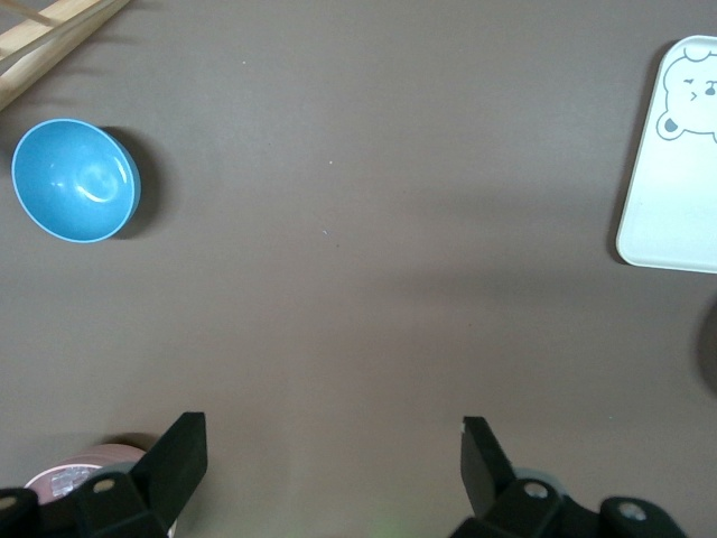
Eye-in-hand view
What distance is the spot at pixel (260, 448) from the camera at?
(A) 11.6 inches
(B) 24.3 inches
B
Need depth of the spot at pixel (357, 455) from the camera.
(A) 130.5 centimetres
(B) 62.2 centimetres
B
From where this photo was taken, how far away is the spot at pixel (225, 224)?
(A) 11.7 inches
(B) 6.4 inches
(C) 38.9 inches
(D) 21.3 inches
D
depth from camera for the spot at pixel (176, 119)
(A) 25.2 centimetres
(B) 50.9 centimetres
B
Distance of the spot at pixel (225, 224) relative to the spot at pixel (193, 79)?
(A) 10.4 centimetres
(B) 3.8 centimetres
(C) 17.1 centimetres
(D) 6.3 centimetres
C
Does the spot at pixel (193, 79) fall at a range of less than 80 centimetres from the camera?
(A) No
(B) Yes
B
